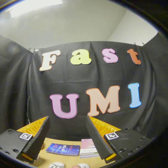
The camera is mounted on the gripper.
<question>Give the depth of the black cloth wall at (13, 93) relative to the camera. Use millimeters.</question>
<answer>538 millimeters</answer>
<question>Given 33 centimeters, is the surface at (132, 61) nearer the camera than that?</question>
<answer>no</answer>
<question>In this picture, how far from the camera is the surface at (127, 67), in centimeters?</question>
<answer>73.5 centimeters</answer>
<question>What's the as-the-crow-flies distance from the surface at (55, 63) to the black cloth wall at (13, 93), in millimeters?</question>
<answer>620 millimeters</answer>
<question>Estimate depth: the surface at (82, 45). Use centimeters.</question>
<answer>82.6 centimeters</answer>
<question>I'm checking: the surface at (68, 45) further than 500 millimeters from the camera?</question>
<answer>yes</answer>
